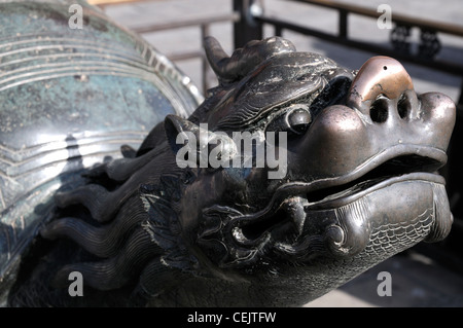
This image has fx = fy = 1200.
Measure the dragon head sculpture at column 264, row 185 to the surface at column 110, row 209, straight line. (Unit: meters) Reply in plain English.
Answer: 0.35 metres or so.
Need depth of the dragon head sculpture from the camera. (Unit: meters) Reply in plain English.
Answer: Roughly 1.48 metres from the viewpoint.
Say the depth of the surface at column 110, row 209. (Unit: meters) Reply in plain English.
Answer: I'd say 1.75 metres.
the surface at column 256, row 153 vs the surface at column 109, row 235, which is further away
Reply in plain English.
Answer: The surface at column 109, row 235 is the more distant one.
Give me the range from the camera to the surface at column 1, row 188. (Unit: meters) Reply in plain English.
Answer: 1.89 metres from the camera.
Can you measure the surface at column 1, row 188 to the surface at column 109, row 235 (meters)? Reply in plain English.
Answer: About 0.25 metres, straight-line.
